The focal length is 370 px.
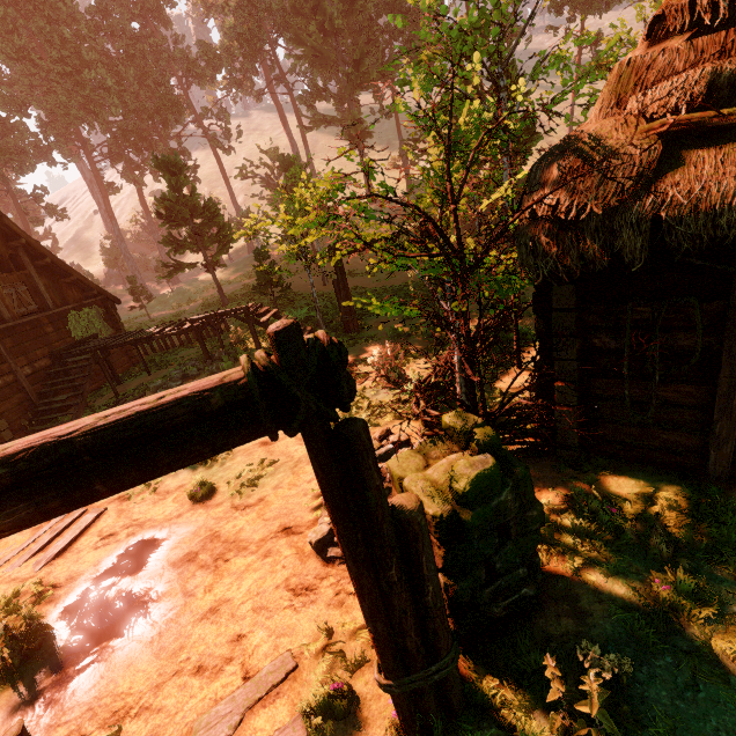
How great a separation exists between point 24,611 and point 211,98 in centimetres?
5570

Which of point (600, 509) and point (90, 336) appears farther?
point (90, 336)

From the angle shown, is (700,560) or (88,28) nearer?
(700,560)

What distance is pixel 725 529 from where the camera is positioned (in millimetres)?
4180

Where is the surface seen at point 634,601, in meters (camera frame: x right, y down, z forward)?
(2.71, 2.37, 3.78)

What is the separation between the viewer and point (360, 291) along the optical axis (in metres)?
23.3

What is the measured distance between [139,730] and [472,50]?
18.1m

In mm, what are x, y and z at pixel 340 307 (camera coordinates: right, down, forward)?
(-1065, -2379, 14416)

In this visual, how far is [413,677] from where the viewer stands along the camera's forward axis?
111 inches

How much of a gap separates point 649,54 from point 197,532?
29.3ft

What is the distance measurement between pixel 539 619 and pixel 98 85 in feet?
150

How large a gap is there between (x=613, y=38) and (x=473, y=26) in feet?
16.8

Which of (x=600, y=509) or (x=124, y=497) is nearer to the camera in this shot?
(x=600, y=509)

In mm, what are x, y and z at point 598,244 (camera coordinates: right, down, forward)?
(2597, -1391, 4176)

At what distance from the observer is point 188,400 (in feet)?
6.10

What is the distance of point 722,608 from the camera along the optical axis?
3536 millimetres

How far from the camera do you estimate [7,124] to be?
30.9 meters

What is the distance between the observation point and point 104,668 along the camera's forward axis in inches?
174

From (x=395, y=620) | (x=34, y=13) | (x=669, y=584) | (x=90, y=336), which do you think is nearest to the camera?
(x=395, y=620)

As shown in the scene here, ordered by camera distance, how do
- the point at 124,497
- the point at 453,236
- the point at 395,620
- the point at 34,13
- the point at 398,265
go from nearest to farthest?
the point at 395,620
the point at 453,236
the point at 398,265
the point at 124,497
the point at 34,13

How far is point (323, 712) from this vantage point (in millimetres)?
3499

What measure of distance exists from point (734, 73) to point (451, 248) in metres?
3.09

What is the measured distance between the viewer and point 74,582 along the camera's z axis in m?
5.76
